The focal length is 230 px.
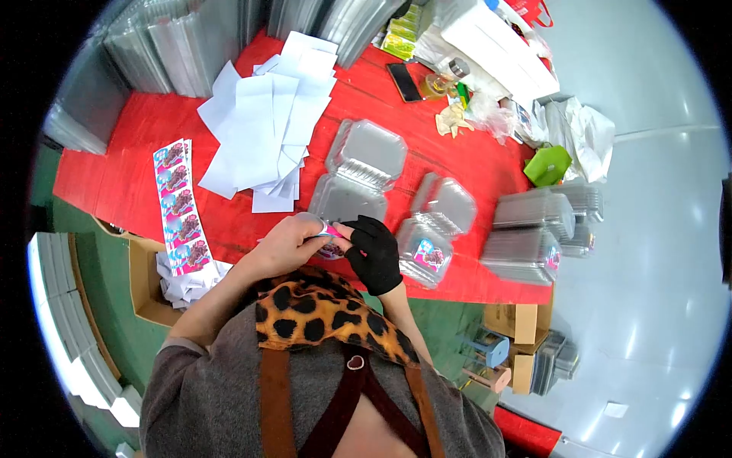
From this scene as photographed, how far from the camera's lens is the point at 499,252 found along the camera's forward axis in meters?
0.71

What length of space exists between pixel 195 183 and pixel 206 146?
9.4 centimetres

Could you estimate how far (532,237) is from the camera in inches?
25.43

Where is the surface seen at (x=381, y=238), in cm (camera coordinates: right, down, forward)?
(-0.1, 1.0, 35.8)

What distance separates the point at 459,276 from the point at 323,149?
1.923ft

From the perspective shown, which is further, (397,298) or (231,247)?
(231,247)

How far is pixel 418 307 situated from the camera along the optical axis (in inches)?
80.04

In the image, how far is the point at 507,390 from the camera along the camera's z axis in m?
3.08

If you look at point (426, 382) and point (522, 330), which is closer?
point (426, 382)

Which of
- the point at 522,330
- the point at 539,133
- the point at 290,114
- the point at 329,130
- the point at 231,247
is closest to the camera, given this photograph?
the point at 231,247

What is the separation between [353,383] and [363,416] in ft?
0.12

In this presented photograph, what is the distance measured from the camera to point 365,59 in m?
0.62

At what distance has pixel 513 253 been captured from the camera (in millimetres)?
679

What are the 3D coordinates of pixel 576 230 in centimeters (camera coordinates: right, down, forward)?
(81.3, -0.4, 72.3)

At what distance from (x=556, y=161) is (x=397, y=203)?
938 mm

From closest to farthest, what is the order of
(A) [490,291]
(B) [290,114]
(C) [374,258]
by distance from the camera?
(C) [374,258] → (B) [290,114] → (A) [490,291]

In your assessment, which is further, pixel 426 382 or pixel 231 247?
pixel 231 247

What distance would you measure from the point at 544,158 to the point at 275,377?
1250 mm

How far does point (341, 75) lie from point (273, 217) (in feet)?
1.54

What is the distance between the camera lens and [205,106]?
395mm

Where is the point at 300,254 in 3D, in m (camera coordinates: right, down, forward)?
(-0.115, 0.032, 0.316)

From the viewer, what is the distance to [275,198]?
48.6 centimetres

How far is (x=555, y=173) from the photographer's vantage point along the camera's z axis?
967 millimetres
